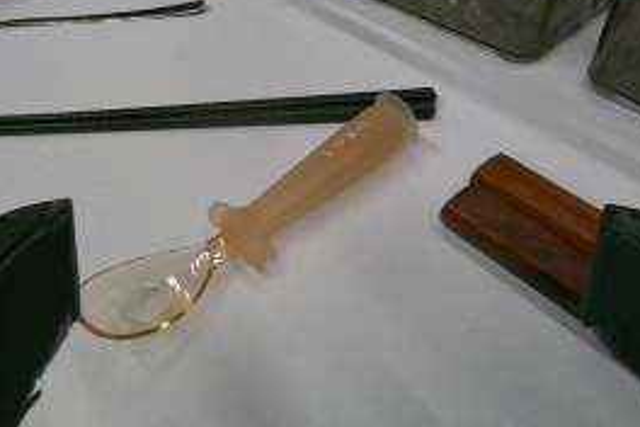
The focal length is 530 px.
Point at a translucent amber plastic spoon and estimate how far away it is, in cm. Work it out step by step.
Position in the image: (139, 294)
Edge pixels: (87, 328), (415, 121)
Size in pixels = √((415 - 87)² + (328 - 121)²) = 388 px
Physical size ≈ 12.9 cm
Depth = focal length × physical size / size in pixels = 530 × 12.9 / 388 = 17.6 cm
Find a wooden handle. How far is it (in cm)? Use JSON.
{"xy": [517, 217], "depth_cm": 15.6}
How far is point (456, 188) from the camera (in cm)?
17.8
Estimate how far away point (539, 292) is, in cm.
14.8
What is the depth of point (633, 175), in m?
0.17
